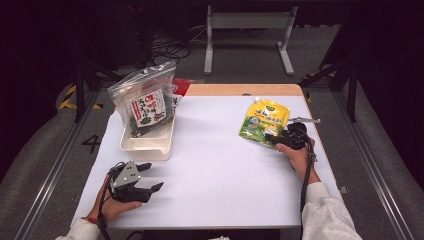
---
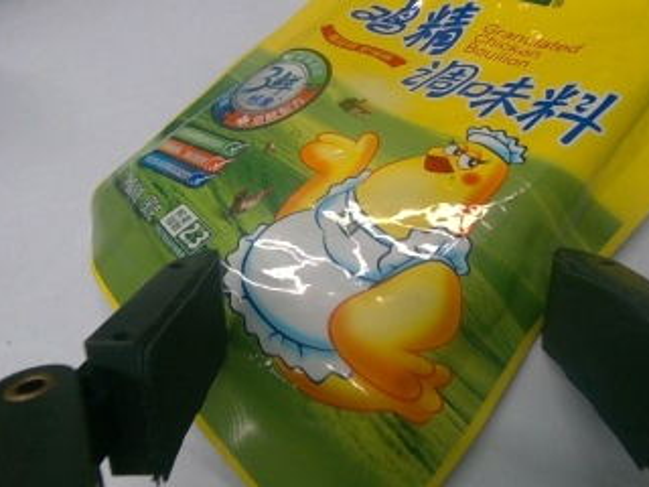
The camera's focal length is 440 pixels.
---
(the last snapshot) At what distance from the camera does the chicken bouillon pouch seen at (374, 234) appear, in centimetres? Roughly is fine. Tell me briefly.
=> Somewhere near 10 cm.
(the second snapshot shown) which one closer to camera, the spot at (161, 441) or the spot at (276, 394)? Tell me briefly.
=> The spot at (161, 441), I think.
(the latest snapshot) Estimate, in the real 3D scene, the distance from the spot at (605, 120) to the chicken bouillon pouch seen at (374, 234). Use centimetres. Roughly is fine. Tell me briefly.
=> Straight line: 6 cm.
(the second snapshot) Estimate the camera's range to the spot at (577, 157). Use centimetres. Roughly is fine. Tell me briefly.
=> Roughly 10 cm from the viewpoint.
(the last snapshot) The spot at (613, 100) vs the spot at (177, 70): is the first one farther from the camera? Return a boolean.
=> false
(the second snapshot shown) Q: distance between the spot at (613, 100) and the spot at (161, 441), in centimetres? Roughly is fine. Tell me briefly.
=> 12 cm
